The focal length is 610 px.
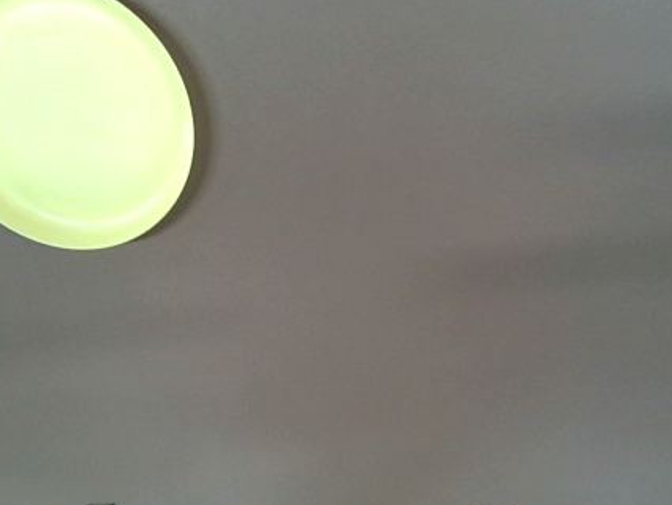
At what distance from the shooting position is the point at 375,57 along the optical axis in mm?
436

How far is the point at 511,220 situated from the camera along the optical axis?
47.6 centimetres

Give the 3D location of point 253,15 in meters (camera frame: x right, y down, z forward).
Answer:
(-0.056, -0.160, 0.429)

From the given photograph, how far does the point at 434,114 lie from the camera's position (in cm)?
44.9

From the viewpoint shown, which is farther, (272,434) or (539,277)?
(272,434)

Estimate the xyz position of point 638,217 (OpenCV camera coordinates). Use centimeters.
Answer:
(23.4, -2.7, 47.3)

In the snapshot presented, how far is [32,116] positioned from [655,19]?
442mm

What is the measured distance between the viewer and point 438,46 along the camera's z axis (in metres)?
0.433

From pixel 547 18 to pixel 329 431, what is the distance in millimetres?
375

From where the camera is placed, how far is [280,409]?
0.540 metres

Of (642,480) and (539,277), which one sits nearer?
(539,277)

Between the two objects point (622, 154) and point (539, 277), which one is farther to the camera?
point (539, 277)

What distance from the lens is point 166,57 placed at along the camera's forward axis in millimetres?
425

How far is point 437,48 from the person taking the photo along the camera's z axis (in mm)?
434

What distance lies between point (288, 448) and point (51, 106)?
0.344 metres

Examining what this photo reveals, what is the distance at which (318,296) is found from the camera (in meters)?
0.501

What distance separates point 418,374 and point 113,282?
0.267m
